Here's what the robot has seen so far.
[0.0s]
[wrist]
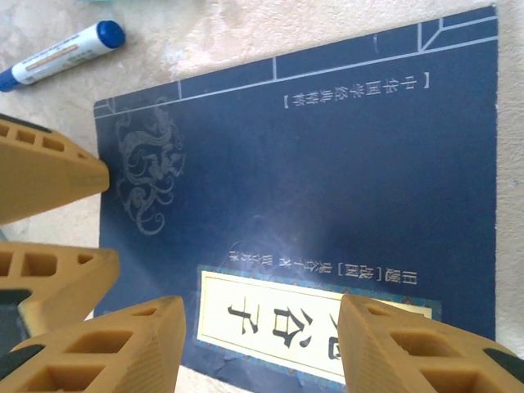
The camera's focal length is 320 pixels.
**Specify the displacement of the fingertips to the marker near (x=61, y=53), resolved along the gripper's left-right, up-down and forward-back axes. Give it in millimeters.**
116 to the left, 62 up, 130 forward

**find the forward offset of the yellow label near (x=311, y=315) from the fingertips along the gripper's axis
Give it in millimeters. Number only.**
19

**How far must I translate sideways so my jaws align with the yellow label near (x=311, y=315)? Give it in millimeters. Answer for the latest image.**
18 to the right

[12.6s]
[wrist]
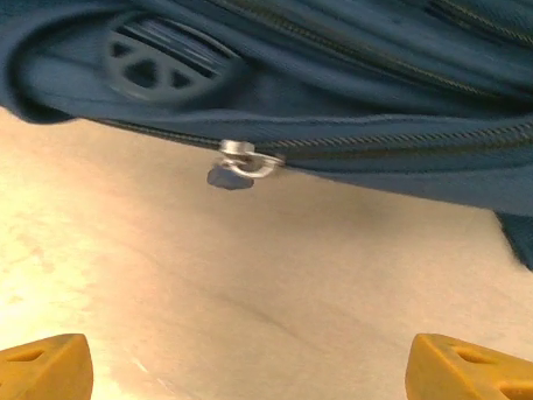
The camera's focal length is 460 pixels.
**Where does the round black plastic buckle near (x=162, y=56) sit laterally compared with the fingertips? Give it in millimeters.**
21 to the left

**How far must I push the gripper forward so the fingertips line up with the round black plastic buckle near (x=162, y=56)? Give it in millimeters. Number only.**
43

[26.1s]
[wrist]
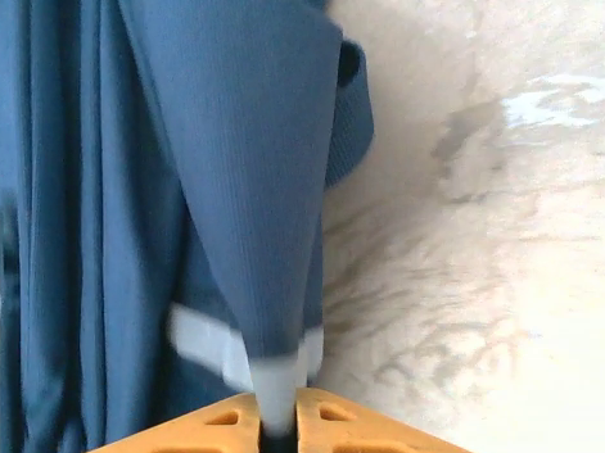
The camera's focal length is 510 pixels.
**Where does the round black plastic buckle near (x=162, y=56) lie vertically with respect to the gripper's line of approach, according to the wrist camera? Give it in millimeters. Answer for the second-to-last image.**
52 up

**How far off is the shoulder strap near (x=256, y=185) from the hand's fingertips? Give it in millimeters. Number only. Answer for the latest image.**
43

